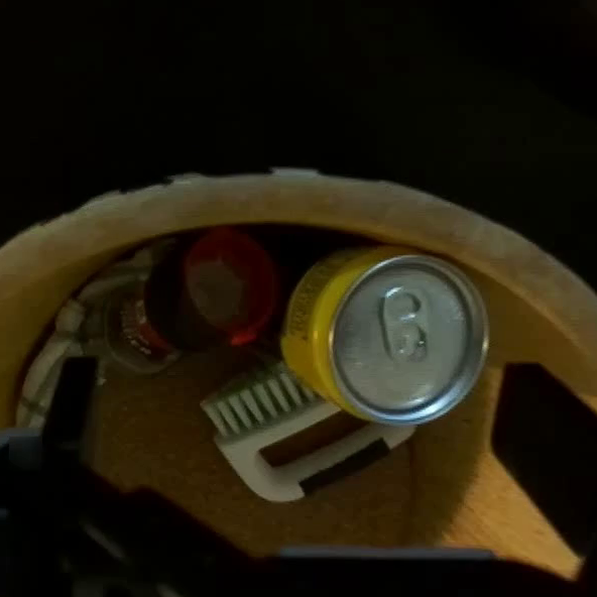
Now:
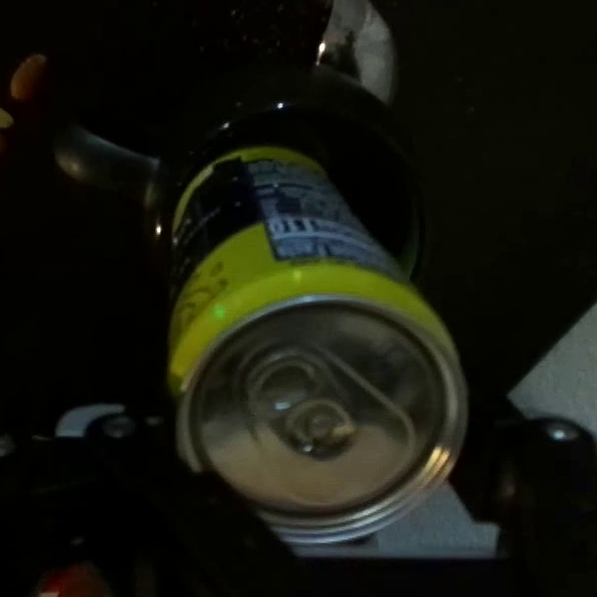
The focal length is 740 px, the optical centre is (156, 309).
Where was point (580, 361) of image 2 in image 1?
out of view
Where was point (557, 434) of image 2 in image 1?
on the gripper
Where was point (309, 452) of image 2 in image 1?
moved
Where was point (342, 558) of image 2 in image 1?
on the gripper
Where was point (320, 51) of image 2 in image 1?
out of view
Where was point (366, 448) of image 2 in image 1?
moved
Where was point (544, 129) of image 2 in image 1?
out of view
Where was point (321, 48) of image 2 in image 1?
out of view
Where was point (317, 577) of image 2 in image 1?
on the gripper
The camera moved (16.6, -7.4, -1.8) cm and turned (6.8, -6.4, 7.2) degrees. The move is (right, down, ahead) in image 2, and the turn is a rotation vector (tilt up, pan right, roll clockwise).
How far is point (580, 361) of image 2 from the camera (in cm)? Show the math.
In image 1: out of view, so can't triangulate
Estimated depth ≈ 34.4 cm
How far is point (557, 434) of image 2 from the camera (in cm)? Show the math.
In image 1: it moves with the camera, so can't triangulate
Estimated depth ≈ 12.4 cm
